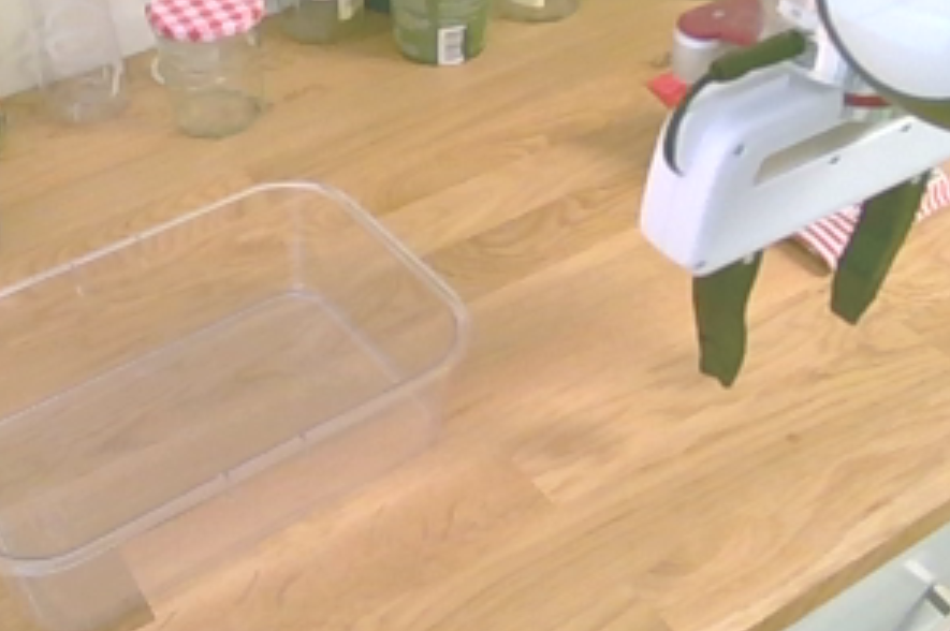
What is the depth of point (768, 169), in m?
0.530
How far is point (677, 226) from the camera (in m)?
0.529
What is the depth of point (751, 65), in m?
0.507
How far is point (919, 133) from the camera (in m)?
0.568
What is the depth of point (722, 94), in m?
0.509
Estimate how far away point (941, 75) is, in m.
0.373
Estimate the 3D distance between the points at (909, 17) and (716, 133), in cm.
13.8
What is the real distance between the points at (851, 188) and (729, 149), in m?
0.094
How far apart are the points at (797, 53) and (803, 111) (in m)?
0.023
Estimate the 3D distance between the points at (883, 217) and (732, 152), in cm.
15.4
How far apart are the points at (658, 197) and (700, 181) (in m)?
0.026
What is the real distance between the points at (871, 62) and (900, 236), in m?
0.264
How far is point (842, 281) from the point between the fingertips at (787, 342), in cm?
4.4
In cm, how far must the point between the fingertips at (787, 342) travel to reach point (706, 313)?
6.7
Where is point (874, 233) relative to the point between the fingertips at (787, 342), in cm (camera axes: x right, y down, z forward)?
3.4, -5.5, -2.0
